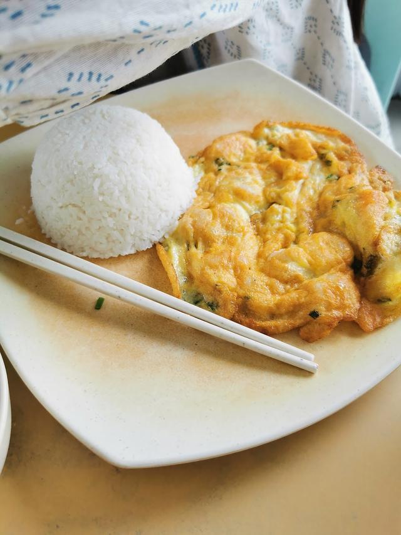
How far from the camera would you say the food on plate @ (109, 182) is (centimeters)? ~48.8 centimeters
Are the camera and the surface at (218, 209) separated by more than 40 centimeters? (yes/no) yes
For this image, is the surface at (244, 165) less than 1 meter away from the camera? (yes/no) yes
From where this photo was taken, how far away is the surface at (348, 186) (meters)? ~0.498 meters
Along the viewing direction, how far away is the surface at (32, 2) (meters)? ~0.379 meters
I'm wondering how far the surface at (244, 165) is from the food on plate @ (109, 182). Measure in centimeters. ~9.5 centimeters
